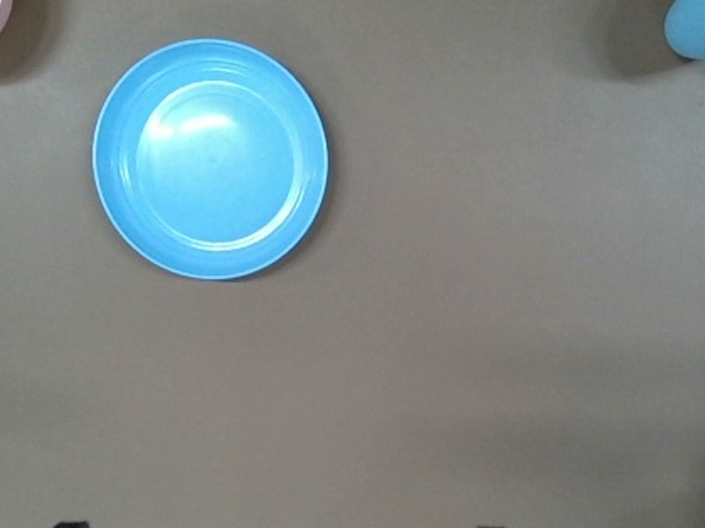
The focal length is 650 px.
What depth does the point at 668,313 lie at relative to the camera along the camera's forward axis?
0.59 metres

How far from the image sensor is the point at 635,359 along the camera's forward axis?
1.961 feet

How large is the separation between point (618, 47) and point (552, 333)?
0.826ft

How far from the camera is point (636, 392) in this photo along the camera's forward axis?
23.67 inches

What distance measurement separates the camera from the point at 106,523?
607 millimetres

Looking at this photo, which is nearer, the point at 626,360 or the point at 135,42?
the point at 135,42

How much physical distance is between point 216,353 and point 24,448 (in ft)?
0.69

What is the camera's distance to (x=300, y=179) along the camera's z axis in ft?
1.86

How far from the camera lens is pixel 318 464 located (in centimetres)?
60.4

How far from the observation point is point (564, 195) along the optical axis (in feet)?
1.91

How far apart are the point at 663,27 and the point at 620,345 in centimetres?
27.6

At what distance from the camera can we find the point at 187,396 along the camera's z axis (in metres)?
0.59

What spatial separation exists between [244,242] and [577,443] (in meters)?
0.36

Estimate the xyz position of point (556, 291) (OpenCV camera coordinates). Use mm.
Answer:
(182, 26, 590)

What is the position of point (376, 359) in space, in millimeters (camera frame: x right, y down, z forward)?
(21, 87, 594)

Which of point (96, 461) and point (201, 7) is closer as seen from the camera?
point (201, 7)

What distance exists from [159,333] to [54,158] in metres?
0.18

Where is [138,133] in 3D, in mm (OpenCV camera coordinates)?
(-183, -111, 559)

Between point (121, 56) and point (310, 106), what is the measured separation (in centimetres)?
17.0

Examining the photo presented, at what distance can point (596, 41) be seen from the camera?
0.57 meters

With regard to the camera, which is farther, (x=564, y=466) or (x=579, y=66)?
(x=564, y=466)
